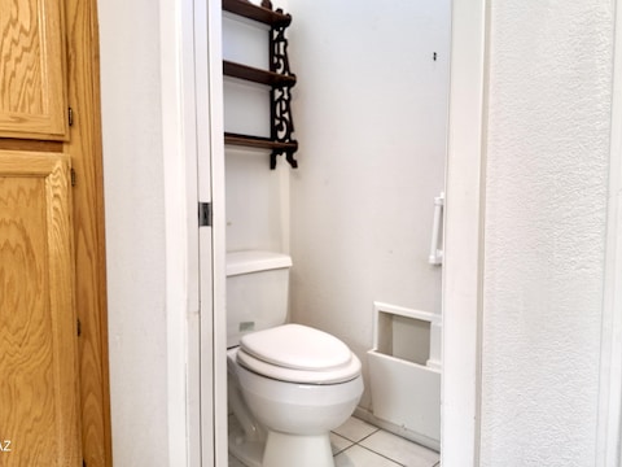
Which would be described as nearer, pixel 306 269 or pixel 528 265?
pixel 528 265

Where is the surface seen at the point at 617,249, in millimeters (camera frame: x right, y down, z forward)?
(340, 18, 520)

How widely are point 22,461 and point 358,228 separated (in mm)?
1351

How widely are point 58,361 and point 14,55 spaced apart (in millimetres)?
808

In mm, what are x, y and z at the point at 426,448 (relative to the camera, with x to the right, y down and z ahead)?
(439, 810, 1799)

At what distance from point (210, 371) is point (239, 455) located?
0.84 m

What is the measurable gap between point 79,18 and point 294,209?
3.89 feet

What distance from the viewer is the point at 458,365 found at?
65 cm

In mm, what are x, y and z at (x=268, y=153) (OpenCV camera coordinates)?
(-191, -364, 2205)

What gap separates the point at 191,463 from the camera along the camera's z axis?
3.63 feet

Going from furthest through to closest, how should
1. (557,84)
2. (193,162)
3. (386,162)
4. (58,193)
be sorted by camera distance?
(386,162), (58,193), (193,162), (557,84)

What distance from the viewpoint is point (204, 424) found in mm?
1122

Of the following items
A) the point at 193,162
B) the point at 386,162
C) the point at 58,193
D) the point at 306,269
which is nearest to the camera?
the point at 193,162

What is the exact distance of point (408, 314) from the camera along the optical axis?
73.6 inches

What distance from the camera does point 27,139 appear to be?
4.22 ft

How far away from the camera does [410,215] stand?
1.84m

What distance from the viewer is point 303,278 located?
7.40ft

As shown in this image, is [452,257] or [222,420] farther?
[222,420]

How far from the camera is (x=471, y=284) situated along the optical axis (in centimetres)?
63

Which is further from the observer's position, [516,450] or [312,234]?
[312,234]

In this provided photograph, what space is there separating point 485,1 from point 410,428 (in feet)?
5.36

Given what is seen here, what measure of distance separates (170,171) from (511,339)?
2.61ft

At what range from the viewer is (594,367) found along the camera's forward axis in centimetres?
55
